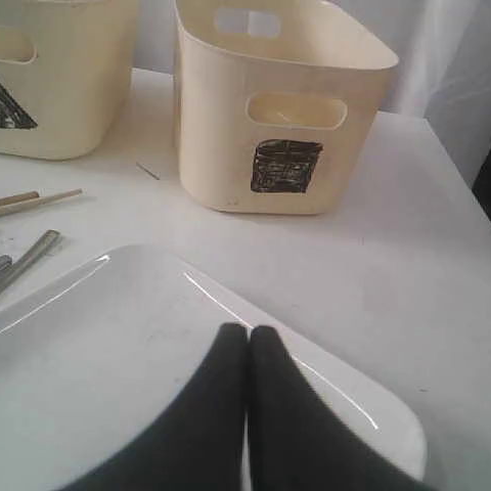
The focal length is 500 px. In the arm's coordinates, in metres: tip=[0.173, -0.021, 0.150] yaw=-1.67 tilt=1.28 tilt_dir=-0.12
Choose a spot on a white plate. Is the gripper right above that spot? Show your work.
White plate: at (42, 389)
Where the gripper would land: below the picture
Gap right in the picture ~ -0.092 m
Gap up in the picture ~ 0.086 m
Picture right, in the arm's axes = (cos(yaw), sin(yaw)) = (cos(-1.67), sin(-1.67)) = (-0.099, -0.995)
Picture up, in the arm's axes = (-sin(yaw), cos(yaw)) = (0.995, -0.099)
Move = gap right * picture right + gap up * picture up = -0.092 * (-0.099, -0.995) + 0.086 * (0.995, -0.099) = (0.095, 0.083) m
New position = tip + move = (0.173, -0.021) + (0.095, 0.083) = (0.268, 0.062) m
Length of the move = sqrt(0.095**2 + 0.083**2) = 0.126 m
Lined up (within 0.02 m)? 0.126 >= 0.02, so no
